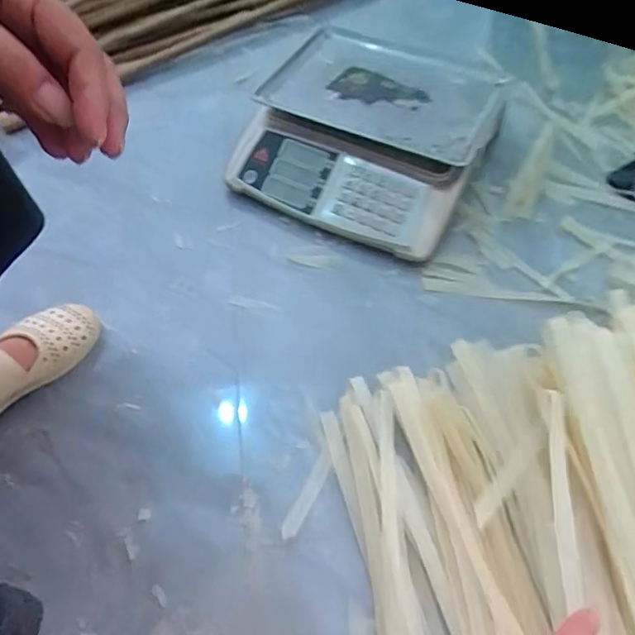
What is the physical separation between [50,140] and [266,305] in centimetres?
42.6

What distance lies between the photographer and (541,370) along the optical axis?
52.4cm

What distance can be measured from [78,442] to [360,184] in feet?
1.611

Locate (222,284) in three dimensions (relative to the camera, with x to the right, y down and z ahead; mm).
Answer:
(-131, -46, 706)

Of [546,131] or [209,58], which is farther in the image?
[209,58]

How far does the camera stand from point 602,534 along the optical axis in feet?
1.454

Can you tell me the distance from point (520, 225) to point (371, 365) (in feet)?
1.111

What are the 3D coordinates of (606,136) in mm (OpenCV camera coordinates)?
(508, -319, 895)

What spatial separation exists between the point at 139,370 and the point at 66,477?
0.477ft

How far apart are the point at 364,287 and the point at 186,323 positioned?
9.59 inches

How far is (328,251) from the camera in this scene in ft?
2.410

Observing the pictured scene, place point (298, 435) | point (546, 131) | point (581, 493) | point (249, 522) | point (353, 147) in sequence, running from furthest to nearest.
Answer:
point (546, 131) → point (353, 147) → point (298, 435) → point (249, 522) → point (581, 493)

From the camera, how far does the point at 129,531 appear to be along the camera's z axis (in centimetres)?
52.9

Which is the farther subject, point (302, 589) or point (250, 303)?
point (250, 303)

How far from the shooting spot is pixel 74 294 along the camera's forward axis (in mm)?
691

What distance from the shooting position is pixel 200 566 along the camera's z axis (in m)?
0.508

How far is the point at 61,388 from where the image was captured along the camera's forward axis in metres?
0.622

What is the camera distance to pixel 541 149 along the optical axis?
0.899m

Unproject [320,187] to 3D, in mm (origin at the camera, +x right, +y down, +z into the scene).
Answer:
(4, -194, 758)

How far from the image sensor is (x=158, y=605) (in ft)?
1.603

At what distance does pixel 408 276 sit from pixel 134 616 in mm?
509

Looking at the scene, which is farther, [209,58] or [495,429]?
[209,58]

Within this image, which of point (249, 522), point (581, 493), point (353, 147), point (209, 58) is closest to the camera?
point (581, 493)
